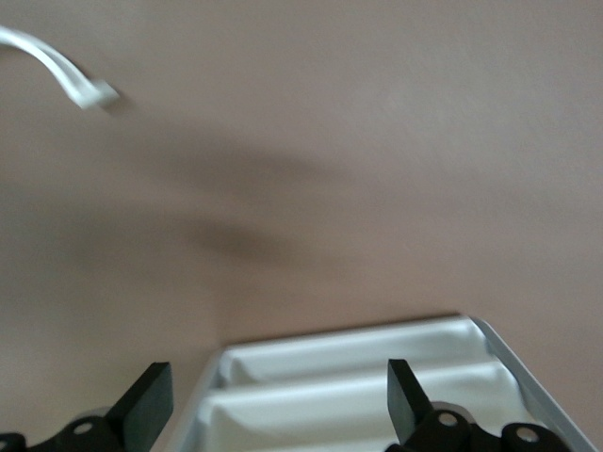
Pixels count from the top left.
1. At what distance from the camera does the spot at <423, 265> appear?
36.2 centimeters
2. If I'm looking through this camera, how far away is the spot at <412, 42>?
30.5 centimeters
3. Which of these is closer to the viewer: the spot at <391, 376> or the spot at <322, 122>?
the spot at <391, 376>
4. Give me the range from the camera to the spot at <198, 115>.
32.7 centimeters
